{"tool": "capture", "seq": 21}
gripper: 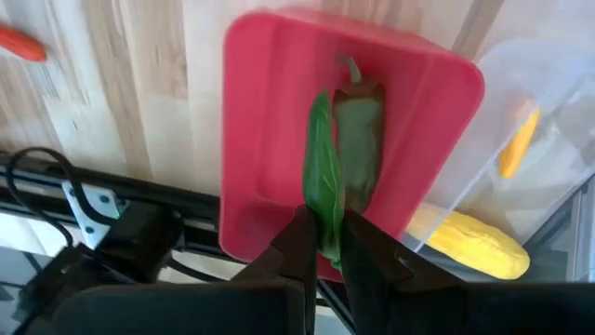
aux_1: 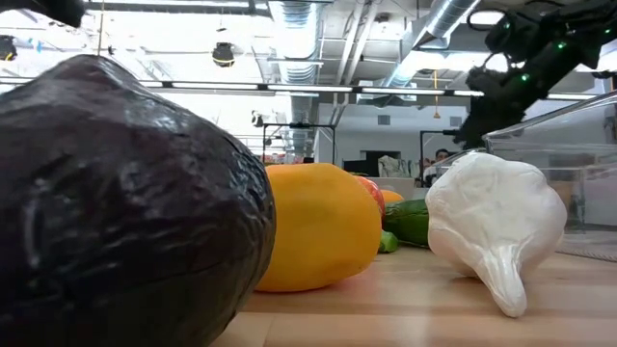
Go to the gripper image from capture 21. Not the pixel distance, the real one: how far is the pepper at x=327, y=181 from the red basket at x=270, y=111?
15.3 centimetres

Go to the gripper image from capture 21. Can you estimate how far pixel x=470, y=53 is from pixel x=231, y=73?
15.1 centimetres

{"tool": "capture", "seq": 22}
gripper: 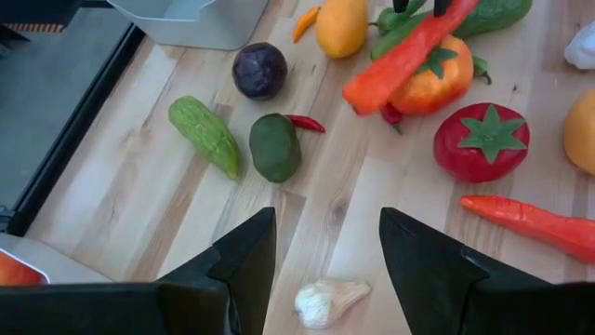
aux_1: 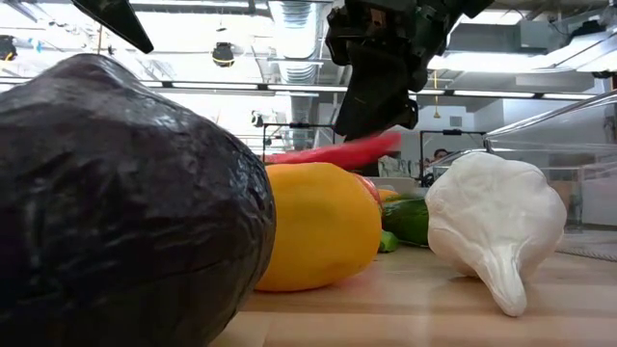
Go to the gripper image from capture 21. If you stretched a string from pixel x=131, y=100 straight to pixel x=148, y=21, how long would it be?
6.9 centimetres

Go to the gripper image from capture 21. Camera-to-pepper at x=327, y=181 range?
9.1 centimetres

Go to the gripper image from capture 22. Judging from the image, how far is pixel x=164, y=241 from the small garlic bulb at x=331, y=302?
20.8 centimetres

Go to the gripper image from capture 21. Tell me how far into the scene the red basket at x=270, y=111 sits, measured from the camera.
23.2 centimetres

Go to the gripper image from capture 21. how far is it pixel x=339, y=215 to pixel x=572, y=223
24.9 centimetres

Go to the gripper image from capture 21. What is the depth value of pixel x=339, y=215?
9.7 centimetres

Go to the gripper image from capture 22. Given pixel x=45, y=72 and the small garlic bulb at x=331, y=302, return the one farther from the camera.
pixel x=45, y=72

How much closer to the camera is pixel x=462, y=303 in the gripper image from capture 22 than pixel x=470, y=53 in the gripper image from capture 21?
13.0 centimetres

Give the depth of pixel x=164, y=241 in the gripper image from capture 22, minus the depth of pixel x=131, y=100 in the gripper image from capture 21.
9.4 centimetres

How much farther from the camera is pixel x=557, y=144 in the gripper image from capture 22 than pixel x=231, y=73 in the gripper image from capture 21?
11.1 centimetres

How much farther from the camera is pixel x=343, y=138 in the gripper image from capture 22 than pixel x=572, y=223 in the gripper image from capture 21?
8.9 centimetres

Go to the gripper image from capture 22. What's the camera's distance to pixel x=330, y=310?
23.9 centimetres

